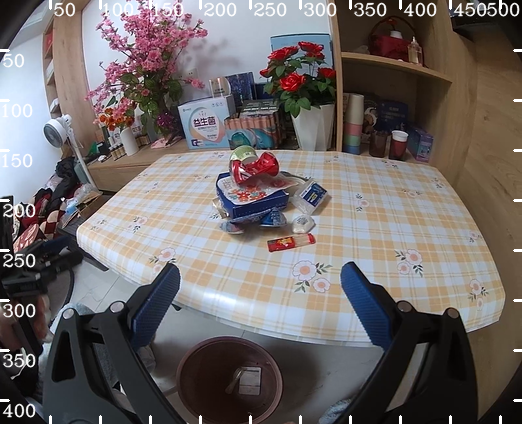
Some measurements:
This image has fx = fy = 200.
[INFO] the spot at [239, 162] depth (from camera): 403mm.
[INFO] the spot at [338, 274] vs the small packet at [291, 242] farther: The small packet at [291, 242].
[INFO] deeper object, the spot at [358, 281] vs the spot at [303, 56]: The spot at [303, 56].
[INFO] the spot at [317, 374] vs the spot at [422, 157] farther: The spot at [422, 157].
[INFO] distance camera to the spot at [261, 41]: 744mm.
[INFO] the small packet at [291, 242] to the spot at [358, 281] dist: 263mm.
